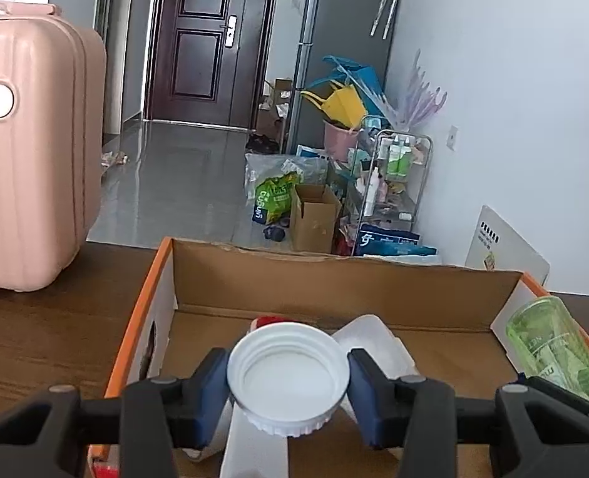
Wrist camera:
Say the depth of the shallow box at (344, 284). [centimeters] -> 39.1 centimeters
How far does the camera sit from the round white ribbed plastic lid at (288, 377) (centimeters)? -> 13.9 centimeters
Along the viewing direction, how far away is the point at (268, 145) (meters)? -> 3.662 meters
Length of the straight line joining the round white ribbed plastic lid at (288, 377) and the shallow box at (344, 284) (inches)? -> 10.1 inches
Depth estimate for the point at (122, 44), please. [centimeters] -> 345.3 centimeters
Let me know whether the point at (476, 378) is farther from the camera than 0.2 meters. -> yep
